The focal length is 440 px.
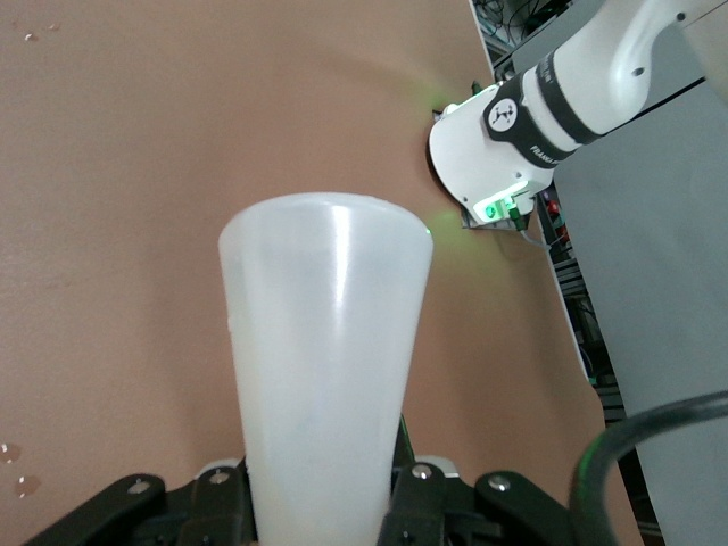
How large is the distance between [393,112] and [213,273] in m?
0.35

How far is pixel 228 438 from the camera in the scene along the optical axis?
342 millimetres

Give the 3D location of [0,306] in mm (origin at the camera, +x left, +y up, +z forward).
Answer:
(236, -20, 281)

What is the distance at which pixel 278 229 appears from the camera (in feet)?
0.39

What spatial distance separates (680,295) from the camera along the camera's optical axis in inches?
42.95

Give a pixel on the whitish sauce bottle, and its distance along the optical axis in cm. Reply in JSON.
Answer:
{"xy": [324, 341], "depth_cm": 11.8}

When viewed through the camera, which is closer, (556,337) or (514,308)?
(514,308)

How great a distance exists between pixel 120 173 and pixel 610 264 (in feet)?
4.07

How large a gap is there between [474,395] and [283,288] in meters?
0.46

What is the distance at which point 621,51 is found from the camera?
1.373 ft

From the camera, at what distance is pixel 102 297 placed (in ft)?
1.04

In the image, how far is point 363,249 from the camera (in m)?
0.12

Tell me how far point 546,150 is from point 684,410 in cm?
41.6

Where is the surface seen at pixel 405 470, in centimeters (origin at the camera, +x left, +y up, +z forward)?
(-1.0, -5.2, 11.7)

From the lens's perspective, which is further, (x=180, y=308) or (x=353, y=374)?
(x=180, y=308)

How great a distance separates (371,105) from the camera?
1.861 ft

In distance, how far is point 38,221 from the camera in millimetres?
307
